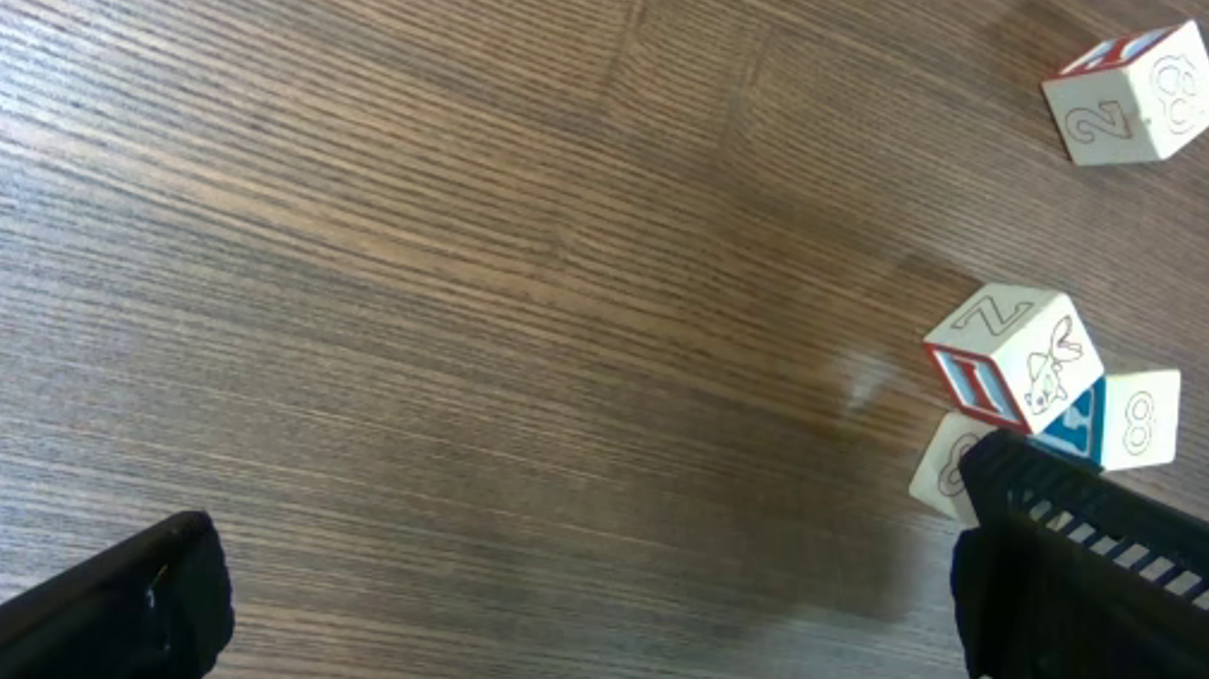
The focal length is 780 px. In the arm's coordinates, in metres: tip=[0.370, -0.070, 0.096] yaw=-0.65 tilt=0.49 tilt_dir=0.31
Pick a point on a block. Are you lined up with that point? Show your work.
Block: at (1133, 97)
Where the gripper would land: (477, 385)
Error right in the image ≈ 0.180 m
Error up in the image ≈ 0.079 m
Image right, in the arm's axes = (cos(yaw), sin(yaw)) = (cos(-0.65), sin(-0.65)) = (0.796, -0.605)
Image up, in the arm's axes = (-sin(yaw), cos(yaw)) = (0.605, 0.796)
Move = error right · image right + error up · image up = 0.180 · (0.796, -0.605) + 0.079 · (0.605, 0.796) = (0.191, -0.046) m
New position = tip + move = (0.370, -0.070) + (0.191, -0.046) = (0.561, -0.116) m
Distance to move = √(0.191² + (-0.046)²) = 0.196 m
Lined up (within 0.02 m)? 0.196 ≥ 0.02, so no
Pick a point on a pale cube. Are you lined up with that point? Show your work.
Pale cube: at (941, 493)
Where the gripper would land: (477, 385)
Error right in the image ≈ 0.144 m
Error up in the image ≈ -0.040 m
Image right, in the arm's axes = (cos(yaw), sin(yaw)) = (cos(-0.65), sin(-0.65)) = (0.796, -0.605)
Image up, in the arm's axes = (-sin(yaw), cos(yaw)) = (0.605, 0.796)
Move = error right · image right + error up · image up = 0.144 · (0.796, -0.605) + (-0.040) · (0.605, 0.796) = (0.090, -0.119) m
New position = tip + move = (0.370, -0.070) + (0.090, -0.119) = (0.460, -0.189) m
Distance to move = √(0.090² + (-0.119)²) = 0.149 m
Lined up (within 0.02 m)? 0.149 ≥ 0.02, so no
